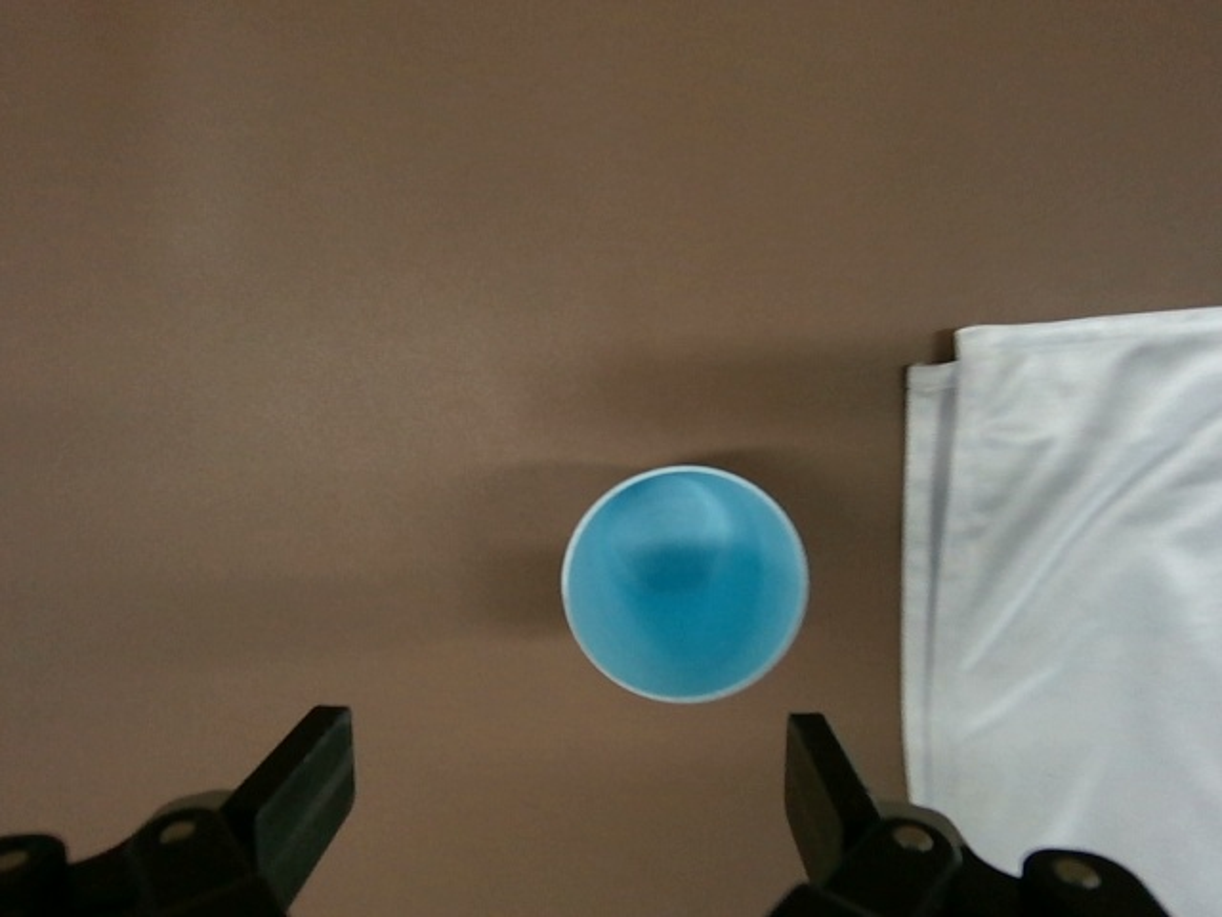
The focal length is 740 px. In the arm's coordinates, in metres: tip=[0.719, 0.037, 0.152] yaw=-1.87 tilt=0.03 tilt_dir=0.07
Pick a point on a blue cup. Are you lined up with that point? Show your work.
Blue cup: at (684, 581)
Spot straight below the gripper: (587, 641)
Error right in the picture ≈ 0.038 m
Error up in the picture ≈ 0.003 m
Picture right, in the arm's axes = (cos(yaw), sin(yaw)) = (cos(-1.87), sin(-1.87)) = (-0.295, -0.956)
Picture up, in the arm's axes = (-sin(yaw), cos(yaw)) = (0.956, -0.295)
Move = error right × picture right + error up × picture up = 0.038 × (-0.295, -0.956) + 0.003 × (0.956, -0.295) = (-0.008, -0.037) m
Goal = tip + move = (0.719, 0.037) + (-0.008, -0.037) = (0.711, 0.000) m
Length of the move = √((-0.008)² + (-0.037)²) = 0.038 m
Lined up (within 0.02 m)? 0.038 ≥ 0.02, so no
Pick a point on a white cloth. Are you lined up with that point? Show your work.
White cloth: at (1062, 478)
Spot straight below the gripper: (587, 641)
Error right in the picture ≈ 0.196 m
Error up in the picture ≈ 0.046 m
Picture right, in the arm's axes = (cos(yaw), sin(yaw)) = (cos(-1.87), sin(-1.87)) = (-0.295, -0.956)
Picture up, in the arm's axes = (-sin(yaw), cos(yaw)) = (0.956, -0.295)
Move = error right × picture right + error up × picture up = 0.196 × (-0.295, -0.956) + 0.046 × (0.956, -0.295) = (-0.014, -0.201) m
Goal = tip + move = (0.719, 0.037) + (-0.014, -0.201) = (0.705, -0.164) m
Length of the move = √((-0.014)² + (-0.201)²) = 0.201 m
Lined up (within 0.02 m)? 0.201 ≥ 0.02, so no
